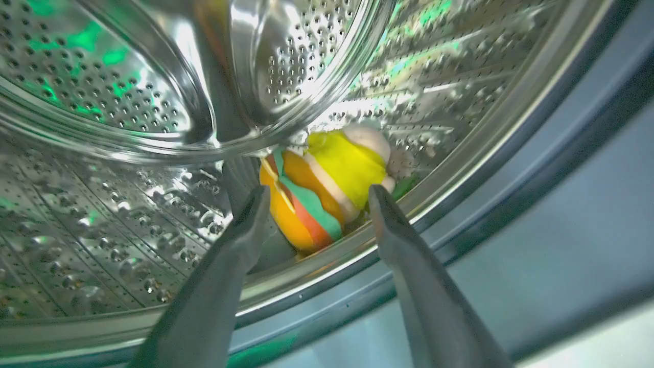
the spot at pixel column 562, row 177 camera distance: 12.0cm
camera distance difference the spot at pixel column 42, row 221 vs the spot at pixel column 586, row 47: 4.7cm
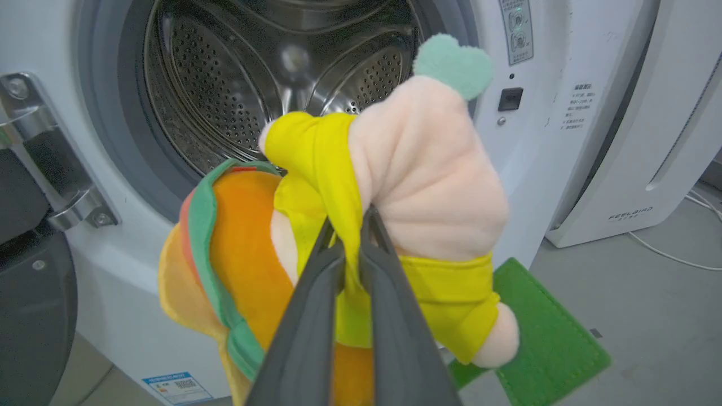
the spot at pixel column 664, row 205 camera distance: 69.4cm
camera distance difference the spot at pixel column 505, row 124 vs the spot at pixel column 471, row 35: 5.6cm
